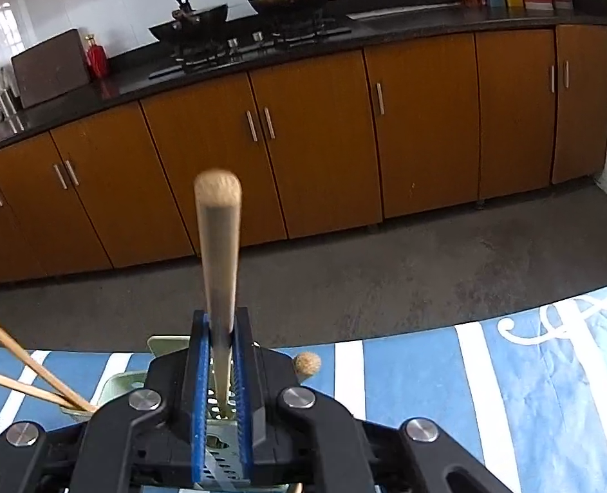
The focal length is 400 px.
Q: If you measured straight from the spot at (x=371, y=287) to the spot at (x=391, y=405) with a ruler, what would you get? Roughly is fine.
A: 103cm
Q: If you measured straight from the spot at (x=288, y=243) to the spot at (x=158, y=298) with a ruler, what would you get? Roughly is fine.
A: 57cm
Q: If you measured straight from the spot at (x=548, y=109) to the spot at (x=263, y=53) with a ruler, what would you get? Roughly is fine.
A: 112cm
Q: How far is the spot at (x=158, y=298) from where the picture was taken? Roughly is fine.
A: 149cm
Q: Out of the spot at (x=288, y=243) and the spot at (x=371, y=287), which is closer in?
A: The spot at (x=371, y=287)
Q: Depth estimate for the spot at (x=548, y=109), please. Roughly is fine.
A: 129cm
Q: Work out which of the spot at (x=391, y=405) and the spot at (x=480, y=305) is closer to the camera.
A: The spot at (x=391, y=405)
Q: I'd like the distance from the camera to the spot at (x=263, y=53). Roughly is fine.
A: 115cm
